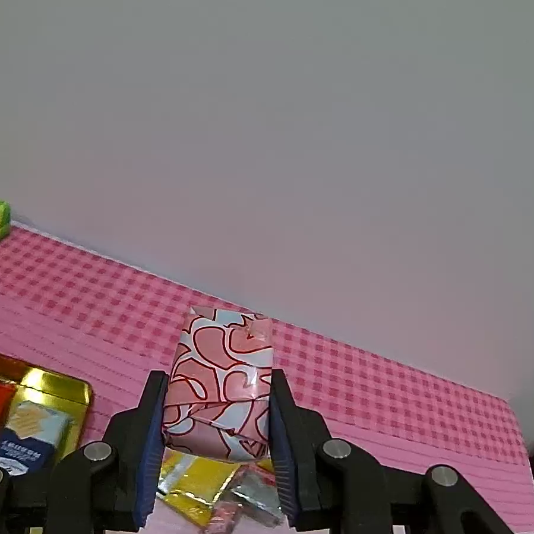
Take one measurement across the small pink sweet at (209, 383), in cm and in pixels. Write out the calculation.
Actual size ~ 3.0 cm
Opposite edges: (170, 379), (269, 389)
Size in pixels = sqrt((269 - 170)**2 + (389 - 379)**2) = 100 px
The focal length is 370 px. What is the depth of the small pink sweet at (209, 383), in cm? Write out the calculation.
Depth = focal length * actual size / size in pixels = 370 * 3.0 / 100 = 11.1 cm
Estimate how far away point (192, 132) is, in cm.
45.0
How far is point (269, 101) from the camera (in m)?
0.406
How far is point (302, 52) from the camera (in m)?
0.362
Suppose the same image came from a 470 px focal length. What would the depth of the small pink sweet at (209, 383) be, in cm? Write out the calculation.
Depth = focal length * actual size / size in pixels = 470 * 3.0 / 100 = 14.1 cm
